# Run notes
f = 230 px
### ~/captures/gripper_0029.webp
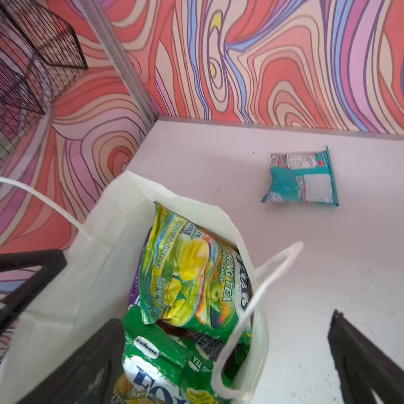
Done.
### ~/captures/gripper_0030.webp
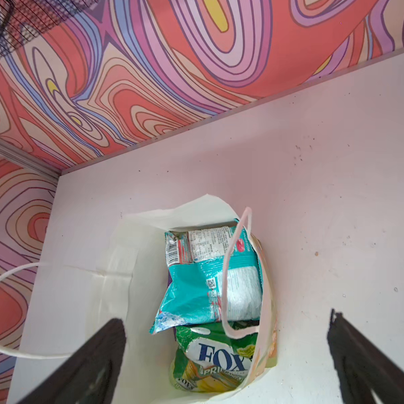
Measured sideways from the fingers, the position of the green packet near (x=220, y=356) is 0.6 cm left.
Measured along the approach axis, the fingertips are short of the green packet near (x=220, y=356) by 9.4 cm.
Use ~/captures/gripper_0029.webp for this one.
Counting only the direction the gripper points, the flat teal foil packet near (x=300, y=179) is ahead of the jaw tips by 37.5 cm.
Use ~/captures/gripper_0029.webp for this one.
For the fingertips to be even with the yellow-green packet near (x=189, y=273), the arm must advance 12.3 cm.
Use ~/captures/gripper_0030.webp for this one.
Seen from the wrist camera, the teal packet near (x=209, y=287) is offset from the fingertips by 2.1 cm left.
